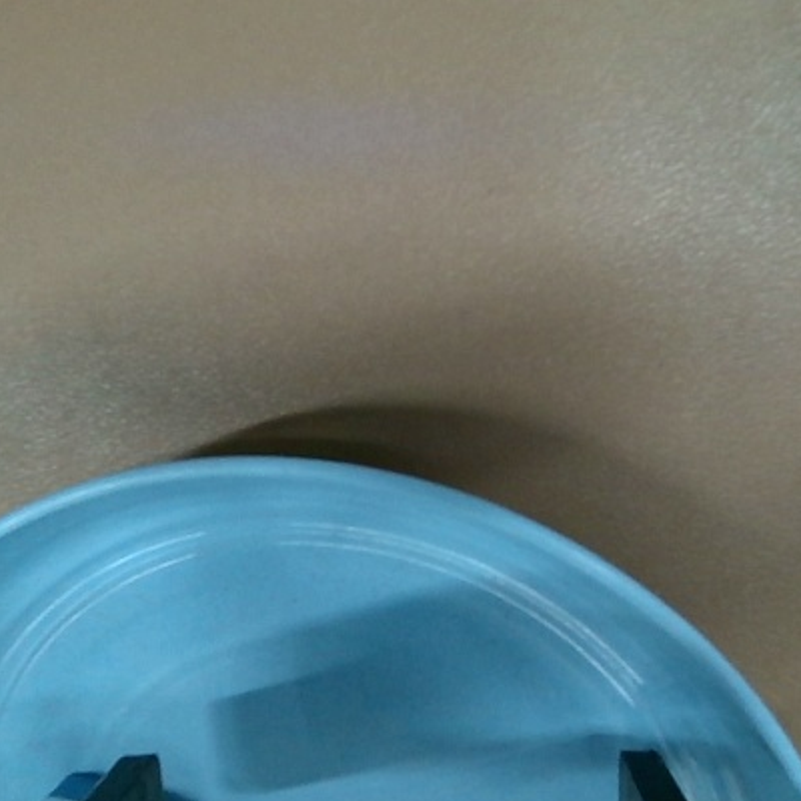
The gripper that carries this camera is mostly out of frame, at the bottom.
**Question:** Please tell me the depth of the blue plate at (x=403, y=579) as seen from the camera. [centimeters] Round it. Answer in JSON.
**Answer:** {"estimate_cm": 15}

